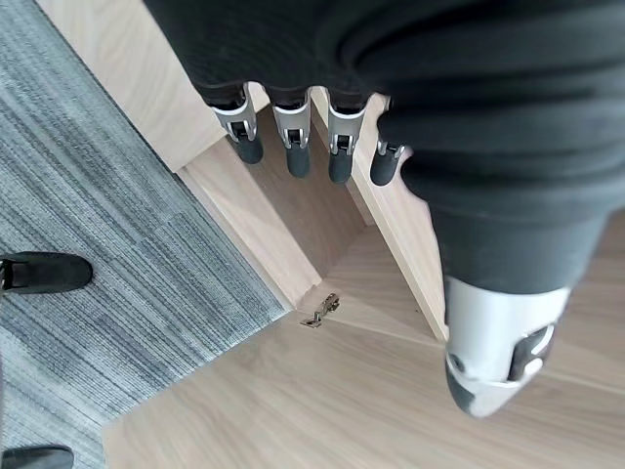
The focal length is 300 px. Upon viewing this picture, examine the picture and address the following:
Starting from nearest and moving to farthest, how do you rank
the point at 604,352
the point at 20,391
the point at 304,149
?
the point at 304,149
the point at 604,352
the point at 20,391

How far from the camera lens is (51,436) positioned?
50.6cm

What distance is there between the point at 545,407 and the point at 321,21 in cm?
45.6

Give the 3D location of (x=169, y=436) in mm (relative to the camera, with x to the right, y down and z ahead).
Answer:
(-267, 332, 550)

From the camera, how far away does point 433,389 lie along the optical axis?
43.1 cm

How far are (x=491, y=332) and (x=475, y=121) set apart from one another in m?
0.049

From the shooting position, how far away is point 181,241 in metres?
0.629

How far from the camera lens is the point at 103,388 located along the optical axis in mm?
551

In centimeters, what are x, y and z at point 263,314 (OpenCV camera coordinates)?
(-13.7, 15.5, 75.4)

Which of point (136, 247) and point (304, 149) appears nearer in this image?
point (304, 149)

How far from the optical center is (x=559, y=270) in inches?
2.42

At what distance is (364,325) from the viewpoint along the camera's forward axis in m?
0.582

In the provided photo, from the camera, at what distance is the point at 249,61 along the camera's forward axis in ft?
0.240

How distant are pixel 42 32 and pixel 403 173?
714 mm

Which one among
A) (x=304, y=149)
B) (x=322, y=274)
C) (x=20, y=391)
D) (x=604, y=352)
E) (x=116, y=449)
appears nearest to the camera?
(x=304, y=149)

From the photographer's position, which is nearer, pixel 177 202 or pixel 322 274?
pixel 177 202

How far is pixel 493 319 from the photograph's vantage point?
71mm

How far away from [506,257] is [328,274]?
72.8cm

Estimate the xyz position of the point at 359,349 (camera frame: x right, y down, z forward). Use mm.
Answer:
(73, 175, 546)

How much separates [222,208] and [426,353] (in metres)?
0.455

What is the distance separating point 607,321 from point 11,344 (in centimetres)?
85.1

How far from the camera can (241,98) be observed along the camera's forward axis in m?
0.128
